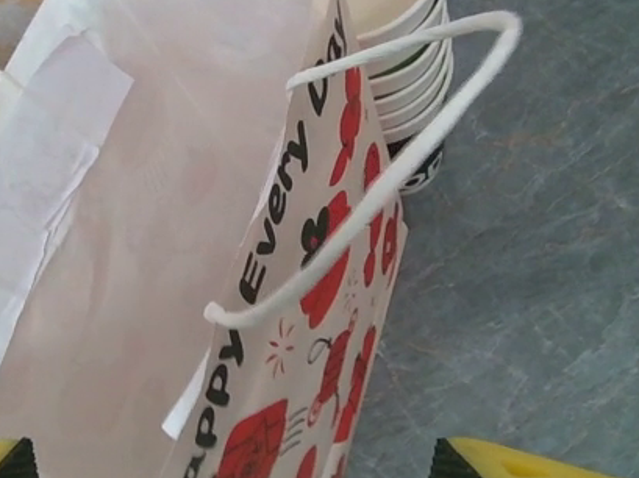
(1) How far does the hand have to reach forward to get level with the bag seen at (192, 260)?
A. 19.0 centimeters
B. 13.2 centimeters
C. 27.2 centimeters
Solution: C. 27.2 centimeters
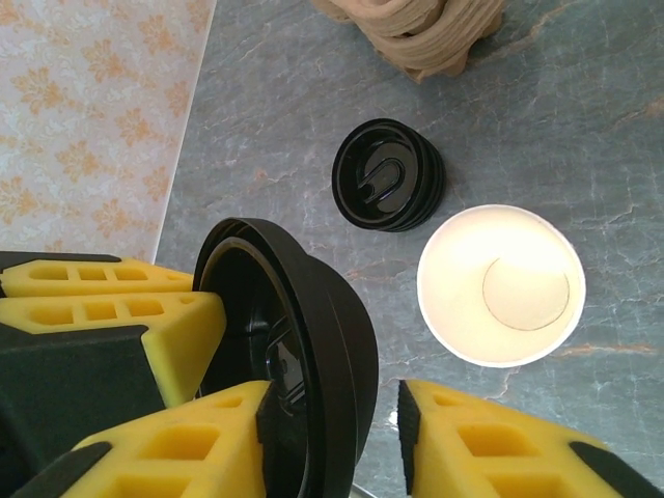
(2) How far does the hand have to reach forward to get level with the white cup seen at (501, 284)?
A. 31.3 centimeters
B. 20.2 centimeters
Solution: B. 20.2 centimeters
